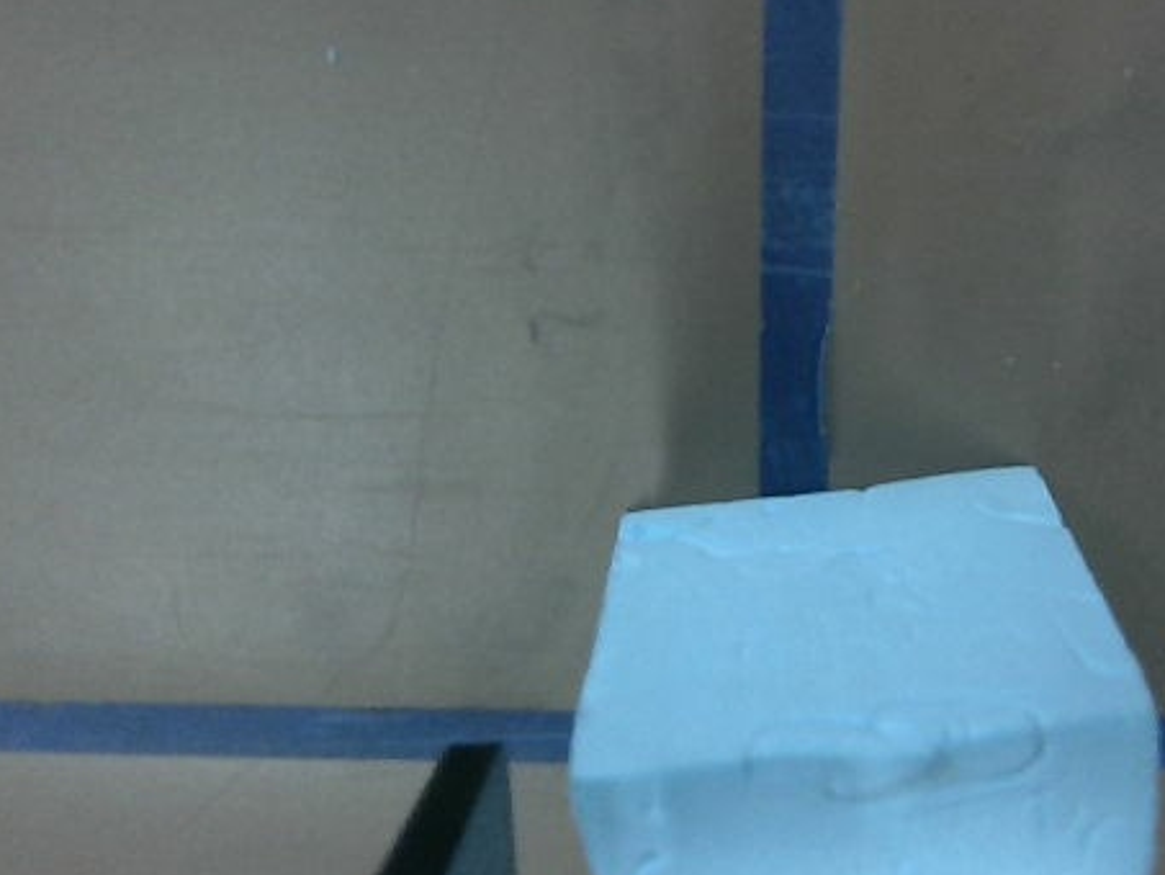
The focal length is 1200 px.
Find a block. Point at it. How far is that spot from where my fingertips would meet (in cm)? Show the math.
Where the fingertips would meet: at (846, 770), depth ~ 16.0 cm
Block: at (870, 727), depth ~ 12.2 cm
Ahead = object depth - fingertip depth = 12.2 - 16.0 = -3.8 cm
Right of the fingertips ~ 0.0 cm
Down from the fingertips ~ -1.8 cm
Distance = sqrt(ahead**2 + right**2 + down**2) = sqrt((-3.8)**2 + 0.0**2 + (-1.8)**2) = 4.2 cm
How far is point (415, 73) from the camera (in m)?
0.155
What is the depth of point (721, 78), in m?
0.154
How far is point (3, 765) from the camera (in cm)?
19.2
